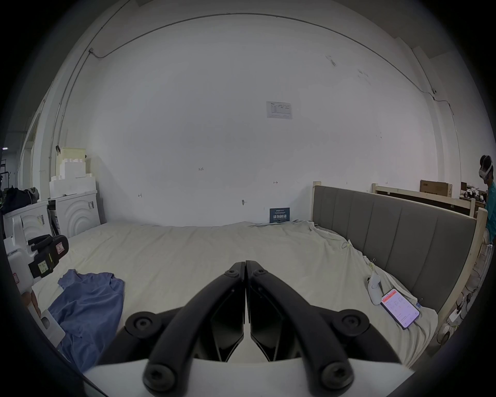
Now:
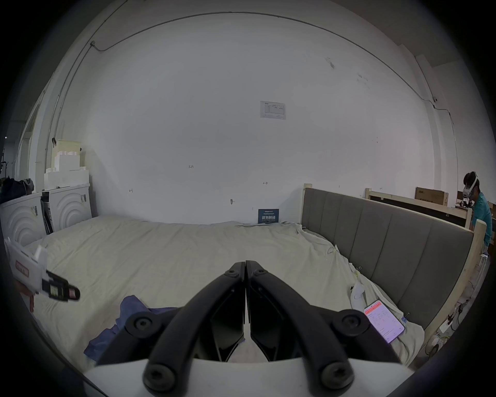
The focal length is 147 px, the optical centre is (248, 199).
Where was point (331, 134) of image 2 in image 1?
[336, 131]
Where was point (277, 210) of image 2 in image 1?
[287, 209]
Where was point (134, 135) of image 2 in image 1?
[140, 140]
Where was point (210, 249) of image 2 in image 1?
[227, 250]
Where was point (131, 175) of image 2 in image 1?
[139, 180]
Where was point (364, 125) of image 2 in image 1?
[367, 121]
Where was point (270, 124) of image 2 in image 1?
[277, 124]
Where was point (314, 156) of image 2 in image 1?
[321, 154]
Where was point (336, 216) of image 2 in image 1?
[348, 211]
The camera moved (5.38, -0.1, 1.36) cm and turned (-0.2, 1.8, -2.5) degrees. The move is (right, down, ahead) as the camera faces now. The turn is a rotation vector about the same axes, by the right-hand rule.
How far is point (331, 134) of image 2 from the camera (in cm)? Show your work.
Match in image 1: (336, 131)
Lens distortion: too large to triangulate
Depth by eye ~ 116.8 cm
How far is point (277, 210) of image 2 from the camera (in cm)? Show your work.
Match in image 1: (287, 209)
Lens distortion: small
Without the rotation = (287, 209) rotated by (0.2, -1.8, 2.5) degrees = (282, 210)
Parallax in x = 282 - 277 = 5 px, too small to triangulate
Depth by eye ~ 123.8 cm
